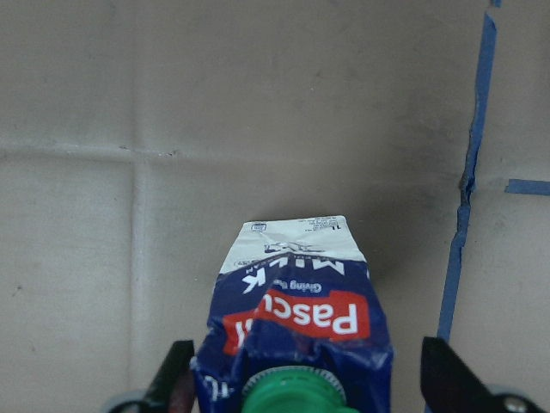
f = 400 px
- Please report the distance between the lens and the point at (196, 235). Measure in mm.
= 300
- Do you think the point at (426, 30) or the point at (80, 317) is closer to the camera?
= point at (426, 30)
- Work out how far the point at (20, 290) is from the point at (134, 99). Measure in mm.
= 175
